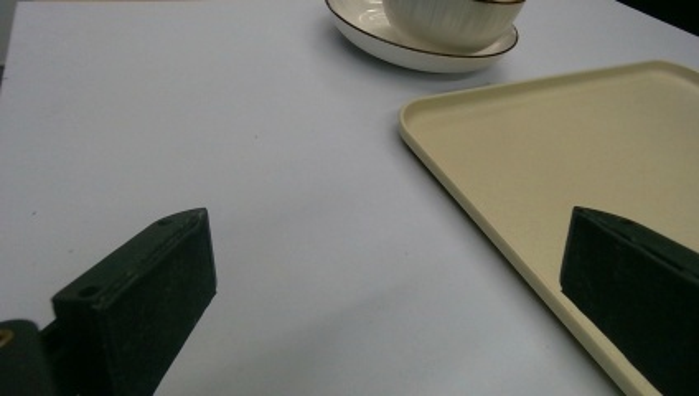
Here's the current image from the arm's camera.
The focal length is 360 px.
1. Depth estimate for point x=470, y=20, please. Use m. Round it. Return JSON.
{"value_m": 0.25}
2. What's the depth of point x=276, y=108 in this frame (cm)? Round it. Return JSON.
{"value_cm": 24}
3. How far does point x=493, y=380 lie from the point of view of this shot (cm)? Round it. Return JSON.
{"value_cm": 14}
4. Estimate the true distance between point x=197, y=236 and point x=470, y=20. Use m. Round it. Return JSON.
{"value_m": 0.25}
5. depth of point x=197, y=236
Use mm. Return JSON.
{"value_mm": 82}
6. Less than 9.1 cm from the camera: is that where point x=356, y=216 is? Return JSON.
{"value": false}
